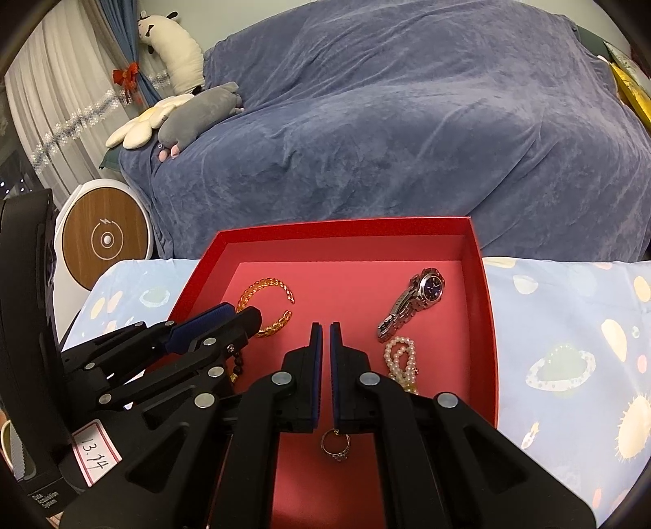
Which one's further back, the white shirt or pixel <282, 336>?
Not found
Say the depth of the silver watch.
17.5 centimetres
